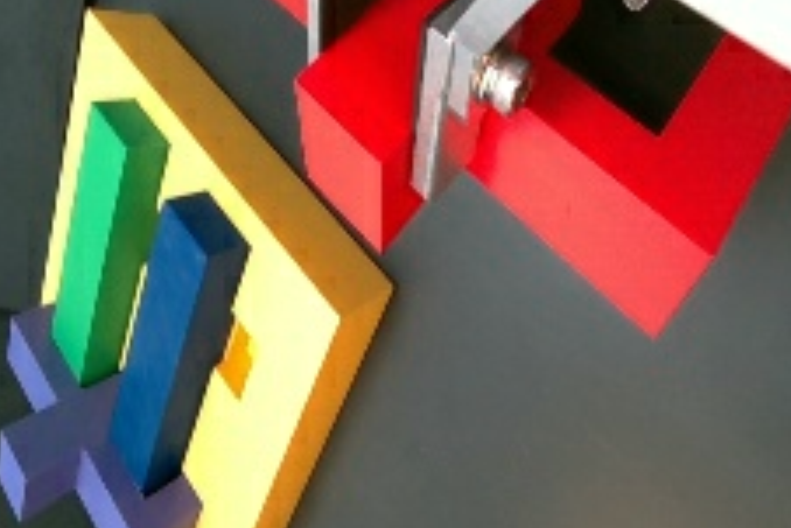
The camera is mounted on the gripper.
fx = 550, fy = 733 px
Any idea how wide the blue block at pixel x=194, y=270 is (cm)? about 4.7 cm
How much distance separates the camera from the green block at pixel x=124, y=159 (cm)? about 29.5 cm
What's the distance from my viewpoint to the blue block at pixel x=194, y=270 (cm)? about 27.2 cm
